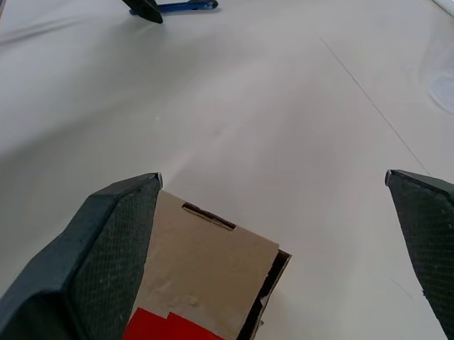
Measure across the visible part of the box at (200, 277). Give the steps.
True size ≈ 4.0 cm
Edges: (183, 318), (226, 221)
Size in pixels = √((226 − 183)² + (318 − 221)²) = 106 px
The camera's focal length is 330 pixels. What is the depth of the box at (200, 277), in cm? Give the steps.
Depth = focal length × true size ÷ size in pixels = 330 × 4.0 ÷ 106 = 12.5 cm
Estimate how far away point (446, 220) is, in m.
0.071
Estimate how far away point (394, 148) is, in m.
0.322
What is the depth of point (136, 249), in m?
0.084
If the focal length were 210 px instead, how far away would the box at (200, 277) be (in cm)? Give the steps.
Depth = focal length × true size ÷ size in pixels = 210 × 4.0 ÷ 106 = 7.9 cm
